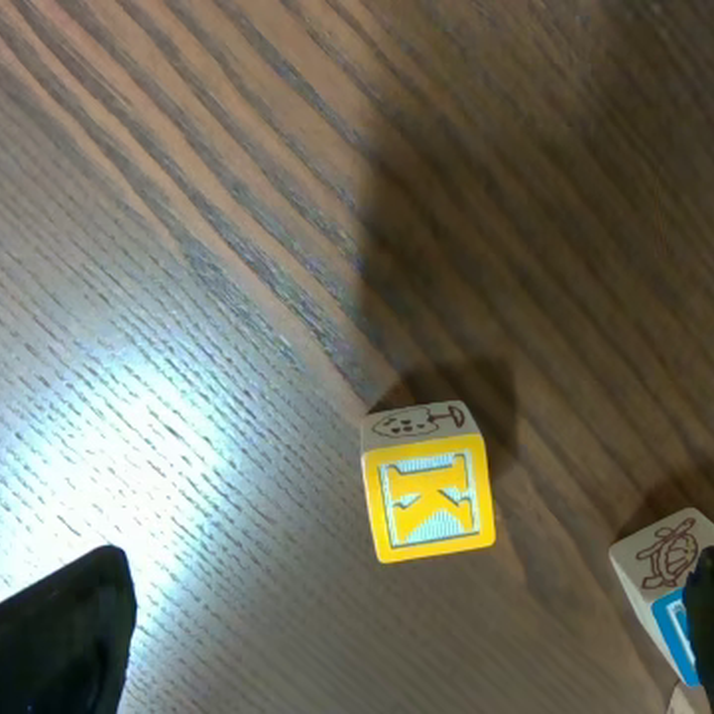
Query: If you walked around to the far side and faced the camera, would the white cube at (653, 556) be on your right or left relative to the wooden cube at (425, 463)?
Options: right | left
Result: left
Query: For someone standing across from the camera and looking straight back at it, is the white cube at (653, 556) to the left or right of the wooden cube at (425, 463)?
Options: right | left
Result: left
